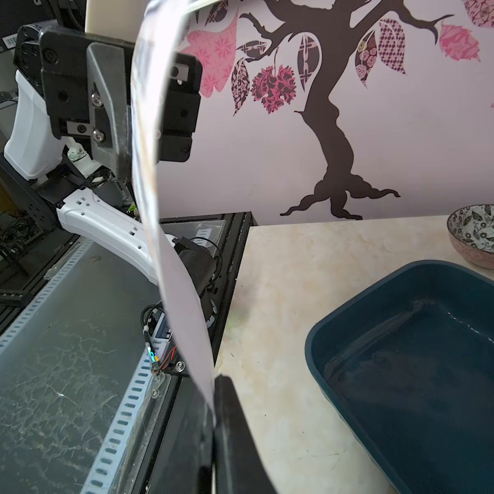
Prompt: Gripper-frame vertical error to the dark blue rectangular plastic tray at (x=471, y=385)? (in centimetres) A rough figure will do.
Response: down 20

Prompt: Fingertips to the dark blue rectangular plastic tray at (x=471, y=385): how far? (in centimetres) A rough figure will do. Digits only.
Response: 39

